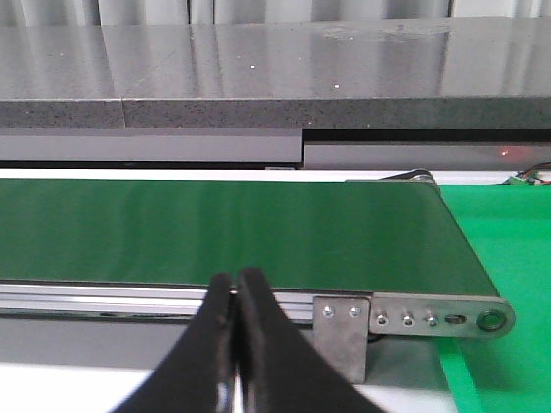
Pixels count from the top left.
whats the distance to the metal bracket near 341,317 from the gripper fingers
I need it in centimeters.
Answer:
19.2
